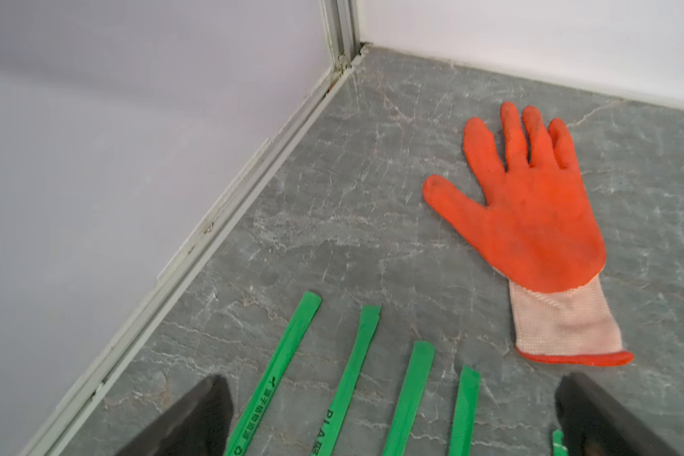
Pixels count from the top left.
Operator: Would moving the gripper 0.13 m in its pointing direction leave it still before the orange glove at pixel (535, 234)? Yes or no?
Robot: Yes.
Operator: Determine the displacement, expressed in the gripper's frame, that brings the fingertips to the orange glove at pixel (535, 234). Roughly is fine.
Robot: 0.12 m right, 0.05 m down, 0.17 m forward.
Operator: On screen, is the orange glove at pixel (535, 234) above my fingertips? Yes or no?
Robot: Yes.
